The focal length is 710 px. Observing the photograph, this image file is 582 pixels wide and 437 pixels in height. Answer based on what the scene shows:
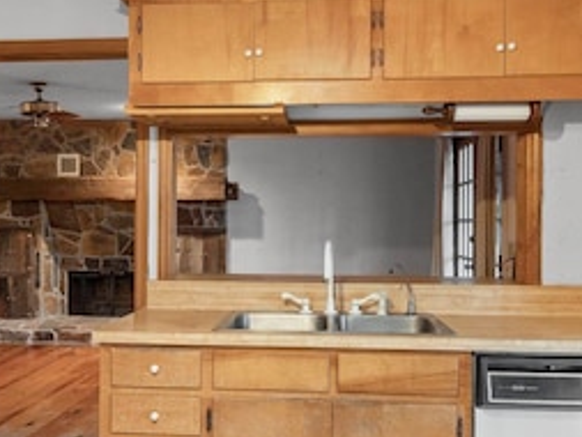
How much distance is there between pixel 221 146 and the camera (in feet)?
21.5

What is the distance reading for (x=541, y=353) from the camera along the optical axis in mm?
2267

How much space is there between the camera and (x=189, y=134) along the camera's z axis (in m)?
3.06

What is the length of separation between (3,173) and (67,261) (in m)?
1.17

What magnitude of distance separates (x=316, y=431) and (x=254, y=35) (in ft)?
4.66

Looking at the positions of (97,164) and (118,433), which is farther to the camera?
(97,164)

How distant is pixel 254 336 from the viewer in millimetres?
2307

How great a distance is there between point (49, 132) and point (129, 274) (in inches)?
69.2

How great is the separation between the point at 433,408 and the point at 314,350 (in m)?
0.42

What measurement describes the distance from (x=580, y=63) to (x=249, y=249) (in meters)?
4.13

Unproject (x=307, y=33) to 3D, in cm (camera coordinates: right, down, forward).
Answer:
(5, -68, 261)

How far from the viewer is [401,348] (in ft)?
7.44

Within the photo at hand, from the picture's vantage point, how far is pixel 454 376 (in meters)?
2.28

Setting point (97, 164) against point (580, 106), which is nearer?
point (580, 106)

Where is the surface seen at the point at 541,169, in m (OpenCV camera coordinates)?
(1.00, -0.20, 2.87)

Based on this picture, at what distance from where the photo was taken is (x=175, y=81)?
8.70 feet

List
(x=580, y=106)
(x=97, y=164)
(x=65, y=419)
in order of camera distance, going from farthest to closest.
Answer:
(x=97, y=164), (x=65, y=419), (x=580, y=106)

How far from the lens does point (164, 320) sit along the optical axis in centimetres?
263

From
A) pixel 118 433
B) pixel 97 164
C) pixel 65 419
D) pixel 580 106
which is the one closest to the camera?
pixel 118 433

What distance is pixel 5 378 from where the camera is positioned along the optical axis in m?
5.53

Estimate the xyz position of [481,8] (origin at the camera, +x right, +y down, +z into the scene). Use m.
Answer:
(0.67, -0.75, 2.56)

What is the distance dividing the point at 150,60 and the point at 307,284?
1098 mm
